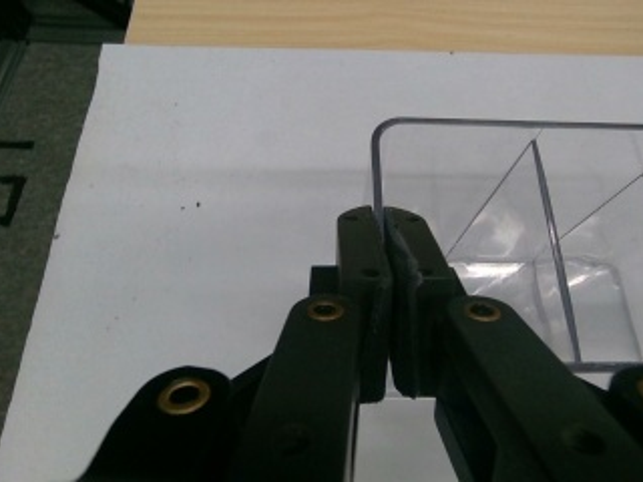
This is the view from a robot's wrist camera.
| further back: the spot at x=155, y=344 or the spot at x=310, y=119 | spot at x=310, y=119 |
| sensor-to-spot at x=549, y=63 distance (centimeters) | 24.9 |
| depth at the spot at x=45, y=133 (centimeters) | 102.6 |
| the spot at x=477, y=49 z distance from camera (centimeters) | 28.1 |
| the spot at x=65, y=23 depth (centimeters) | 113.9 |
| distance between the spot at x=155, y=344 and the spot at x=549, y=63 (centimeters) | 26.1 |
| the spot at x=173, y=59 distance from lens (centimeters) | 25.4 |
